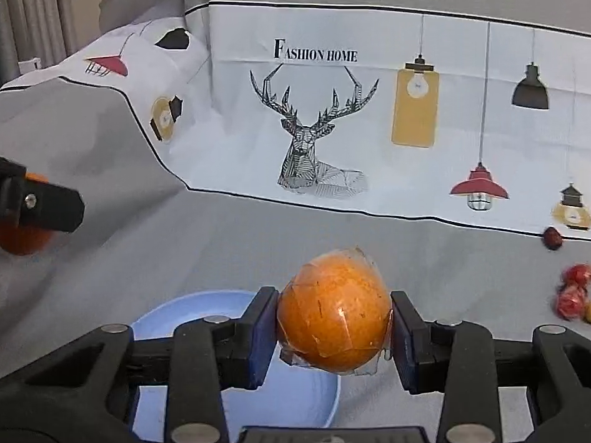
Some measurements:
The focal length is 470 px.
Which of these is closer to the viewer: the pale blue plate or the orange fruit located at (333, 312)? The orange fruit
Could you tell me whether the orange fruit located at (333, 312) would fit into a gap 7cm wide? Yes
